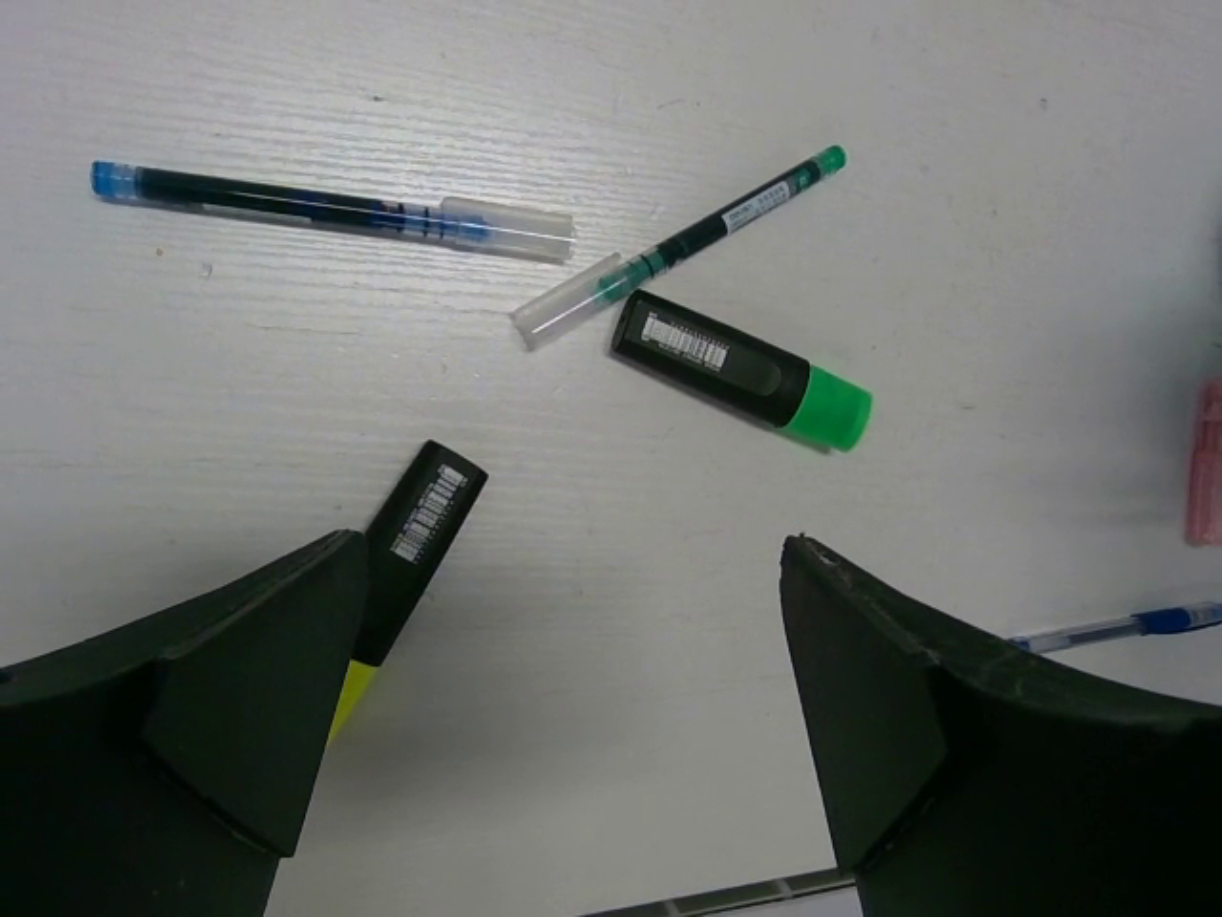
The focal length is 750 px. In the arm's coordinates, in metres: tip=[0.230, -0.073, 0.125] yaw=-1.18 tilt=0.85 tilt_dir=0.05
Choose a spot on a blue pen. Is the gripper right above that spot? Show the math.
Blue pen: pixel (1180, 619)
Spot straight below the gripper: (469, 488)
Error right in the picture ≈ 0.367 m
Error up in the picture ≈ -0.083 m
Picture right, in the arm's axes = (cos(yaw), sin(yaw)) = (cos(-1.18), sin(-1.18)) = (0.381, -0.925)
Picture up, in the arm's axes = (-sin(yaw), cos(yaw)) = (0.925, 0.381)
Move = error right × picture right + error up × picture up = 0.367 × (0.381, -0.925) + (-0.083) × (0.925, 0.381) = (0.063, -0.371) m
Goal = tip + move = (0.230, -0.073) + (0.063, -0.371) = (0.293, -0.444) m
Distance to move = √(0.063² + (-0.371)²) = 0.376 m
Lined up (within 0.02 m)? 0.376 ≥ 0.02, so no
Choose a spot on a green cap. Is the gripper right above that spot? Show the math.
Green cap: pixel (833, 411)
Spot straight below the gripper: (469, 488)
Error right in the picture ≈ 0.137 m
Error up in the picture ≈ 0.025 m
Picture right, in the arm's axes = (cos(yaw), sin(yaw)) = (cos(-1.18), sin(-1.18)) = (0.381, -0.925)
Picture up, in the arm's axes = (-sin(yaw), cos(yaw)) = (0.925, 0.381)
Move = error right × picture right + error up × picture up = 0.137 × (0.381, -0.925) + 0.025 × (0.925, 0.381) = (0.075, -0.117) m
Goal = tip + move = (0.230, -0.073) + (0.075, -0.117) = (0.305, -0.190) m
Distance to move = √(0.075² + (-0.117)²) = 0.139 m
Lined up (within 0.02 m)? 0.139 ≥ 0.02, so no
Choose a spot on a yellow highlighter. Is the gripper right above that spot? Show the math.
Yellow highlighter: pixel (413, 530)
Spot straight below the gripper: (469, 488)
Error right in the picture ≈ -0.018 m
Error up in the picture ≈ -0.013 m
Picture right, in the arm's axes = (cos(yaw), sin(yaw)) = (cos(-1.18), sin(-1.18)) = (0.381, -0.925)
Picture up, in the arm's axes = (-sin(yaw), cos(yaw)) = (0.925, 0.381)
Move = error right × picture right + error up × picture up = -0.018 × (0.381, -0.925) + (-0.013) × (0.925, 0.381) = (-0.019, 0.012) m
Goal = tip + move = (0.230, -0.073) + (-0.019, 0.012) = (0.211, -0.061) m
Distance to move = √((-0.019)² + 0.012²) = 0.022 m
Lined up (within 0.02 m)? 0.022 ≥ 0.02, so no
